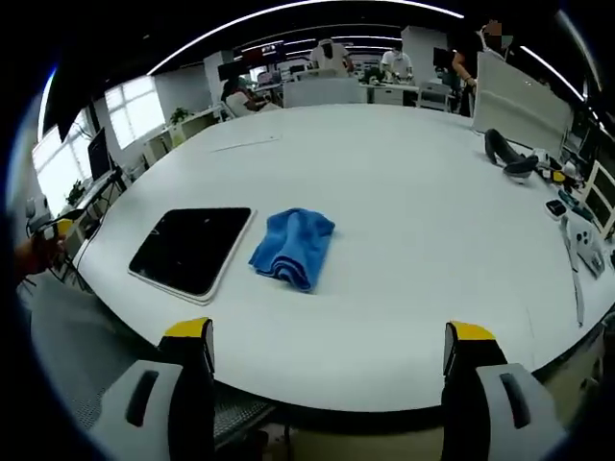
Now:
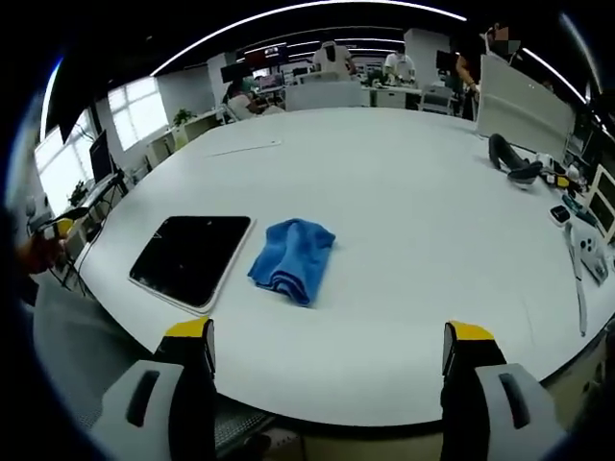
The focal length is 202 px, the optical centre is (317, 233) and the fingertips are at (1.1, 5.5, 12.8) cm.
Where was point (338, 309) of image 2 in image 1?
[339, 297]
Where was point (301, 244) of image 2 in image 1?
[302, 231]
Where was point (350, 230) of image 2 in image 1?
[349, 220]
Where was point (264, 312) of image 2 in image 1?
[265, 300]
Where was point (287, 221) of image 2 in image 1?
[288, 210]
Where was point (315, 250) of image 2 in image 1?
[316, 237]
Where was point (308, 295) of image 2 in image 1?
[310, 280]
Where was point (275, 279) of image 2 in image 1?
[276, 264]
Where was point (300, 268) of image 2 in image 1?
[301, 254]
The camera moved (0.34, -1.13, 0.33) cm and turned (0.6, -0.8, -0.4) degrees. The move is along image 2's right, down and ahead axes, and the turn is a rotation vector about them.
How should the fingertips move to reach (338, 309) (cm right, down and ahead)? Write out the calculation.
In image 1: (339, 297)
Lens distortion: too large to triangulate
Depth ≈ 18.4 cm
Right of the camera ≈ 2.0 cm
Down from the camera ≈ 7.3 cm
From the fingertips = (right, down, depth) - fingertips = (2.0, 7.3, 18.4) - (1.1, 5.5, 12.8) = (0.9, 1.8, 5.6) cm
If I closed now, would that point be between the fingertips? no
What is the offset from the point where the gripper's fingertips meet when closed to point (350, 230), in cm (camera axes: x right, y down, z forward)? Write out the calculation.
In image 1: (349, 220)
Lens distortion: small
With the camera's turn undone = (349, 220) rotated by (-0.6, 0.8, 0.4) degrees = (352, 222)
Shift in y = 222 - 230 = -8 px, too small to triangulate
Depth ≈ 25.8 cm
Right of the camera = (x - centre x) * depth / focal length = (350 - 317) * 25.8 / 202 = 4.2 cm
Down from the camera = (y - centre y) * depth / focal length = (230 - 233) * 25.8 / 202 = -0.4 cm
From the fingertips = (right, down, depth) - fingertips = (4.2, -0.4, 25.8) - (1.1, 5.5, 12.8) = (3.1, -5.9, 13.0) cm
If I closed now, would that point be between the fingertips? no
